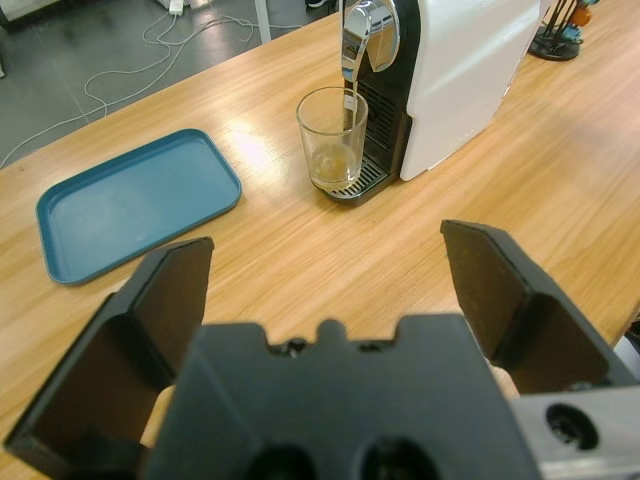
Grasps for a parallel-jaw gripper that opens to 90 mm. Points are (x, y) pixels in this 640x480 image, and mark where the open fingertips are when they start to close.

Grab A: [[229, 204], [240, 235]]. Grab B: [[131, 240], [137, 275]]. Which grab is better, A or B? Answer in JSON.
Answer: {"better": "B", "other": "off_balance"}

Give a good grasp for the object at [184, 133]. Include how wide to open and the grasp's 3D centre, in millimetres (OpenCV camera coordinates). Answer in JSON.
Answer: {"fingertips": [[124, 150], [125, 175]], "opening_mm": 52, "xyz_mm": [-283, -136, 416]}

